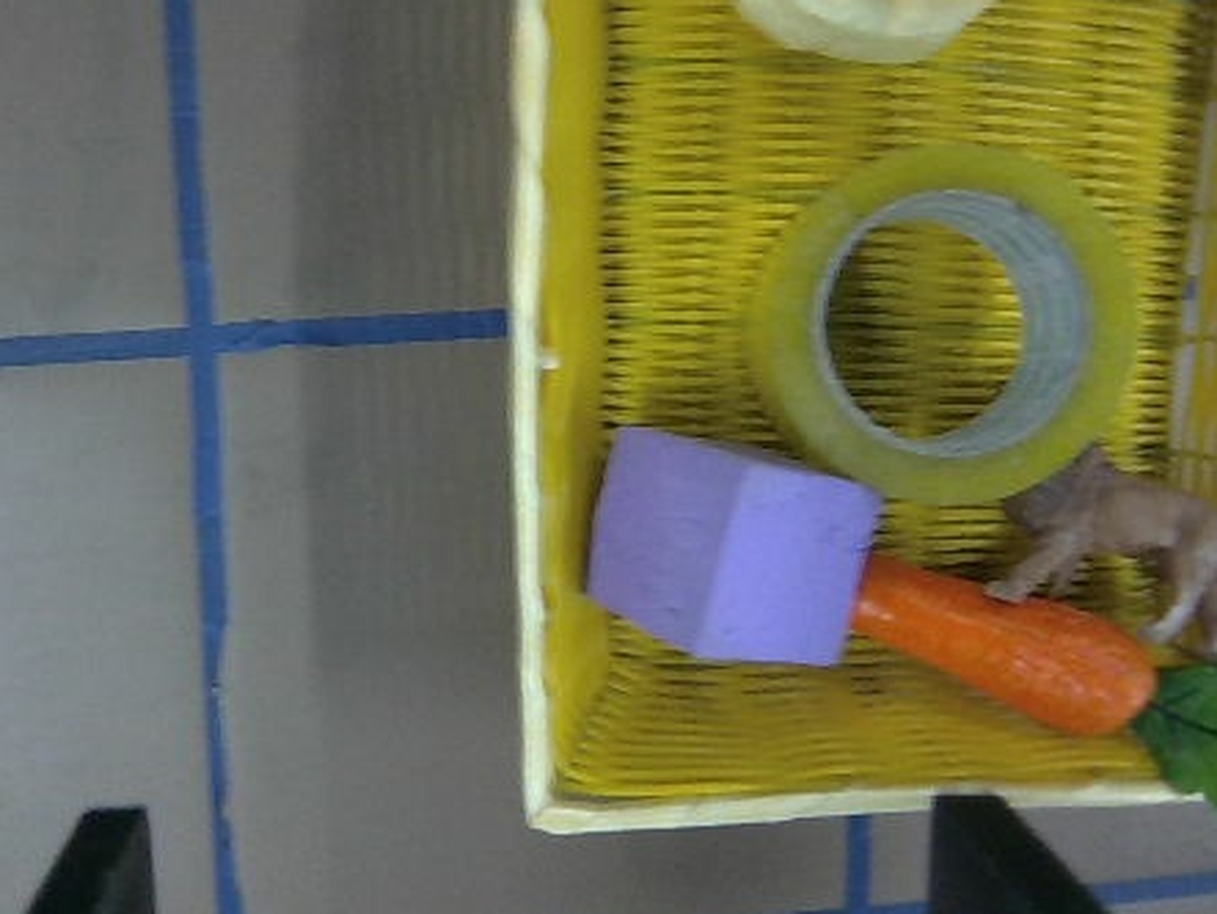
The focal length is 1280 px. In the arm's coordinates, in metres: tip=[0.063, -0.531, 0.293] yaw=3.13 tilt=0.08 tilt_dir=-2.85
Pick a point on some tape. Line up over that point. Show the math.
Tape: at (1011, 202)
Spot straight below the gripper: (417, 470)
Error right in the image ~ 0.180 m
Error up in the image ~ 0.085 m
Image right, in the arm's axes = (cos(yaw), sin(yaw)) = (cos(3.13), sin(3.13)) = (-1.000, 0.012)
Image up, in the arm's axes = (-sin(yaw), cos(yaw)) = (-0.012, -1.000)
Move = error right * image right + error up * image up = 0.180 * (-1.000, 0.012) + 0.085 * (-0.012, -1.000) = (-0.181, -0.083) m
Target = tip + move = (0.063, -0.531) + (-0.181, -0.083) = (-0.118, -0.614) m
Length of the move = sqrt((-0.181)**2 + (-0.083)**2) = 0.199 m
Lined up before the move (within 0.02 m)? 0.199 >= 0.02, so no
